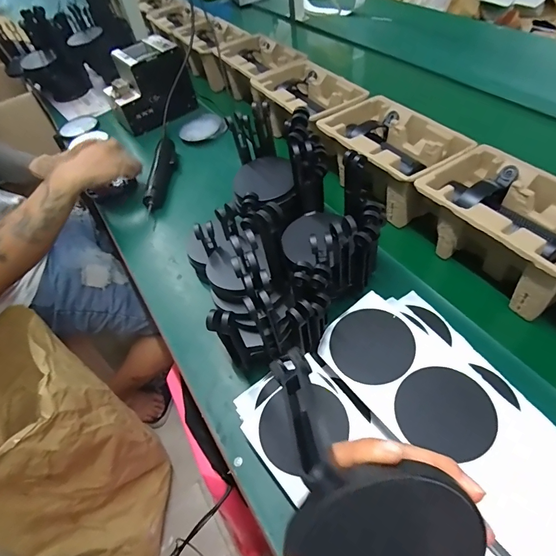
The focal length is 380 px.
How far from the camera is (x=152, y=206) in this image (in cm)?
72.4

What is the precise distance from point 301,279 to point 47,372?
578mm

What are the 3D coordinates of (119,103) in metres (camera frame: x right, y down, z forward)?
(-0.359, -0.395, 0.863)

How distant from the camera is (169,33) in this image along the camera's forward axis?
1.043 metres

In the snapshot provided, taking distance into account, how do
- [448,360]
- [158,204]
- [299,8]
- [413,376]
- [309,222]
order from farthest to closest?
[299,8] > [158,204] > [309,222] > [448,360] > [413,376]

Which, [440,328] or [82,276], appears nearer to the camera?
[440,328]

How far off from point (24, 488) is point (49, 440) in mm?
132

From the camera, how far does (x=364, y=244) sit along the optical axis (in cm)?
43.3

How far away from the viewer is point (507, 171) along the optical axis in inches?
20.56

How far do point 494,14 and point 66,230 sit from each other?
186.7 cm

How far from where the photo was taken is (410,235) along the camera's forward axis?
0.623 meters

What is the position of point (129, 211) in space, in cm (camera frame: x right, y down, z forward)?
(-29.1, -13.0, 74.8)

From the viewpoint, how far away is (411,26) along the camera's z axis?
127.8 cm

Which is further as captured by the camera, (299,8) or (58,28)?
(299,8)

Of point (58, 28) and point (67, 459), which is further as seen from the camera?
point (58, 28)

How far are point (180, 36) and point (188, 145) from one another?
1.324 ft

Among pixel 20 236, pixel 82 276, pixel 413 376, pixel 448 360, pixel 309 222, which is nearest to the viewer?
pixel 413 376

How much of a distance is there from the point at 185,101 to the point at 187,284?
55.6cm

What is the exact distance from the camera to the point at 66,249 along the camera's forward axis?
34.72 inches

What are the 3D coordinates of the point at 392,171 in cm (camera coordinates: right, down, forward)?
(16.9, -15.8, 56.1)

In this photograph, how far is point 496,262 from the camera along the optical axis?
1.716ft

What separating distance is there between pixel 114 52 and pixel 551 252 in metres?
0.930

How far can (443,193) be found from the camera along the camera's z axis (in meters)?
0.515
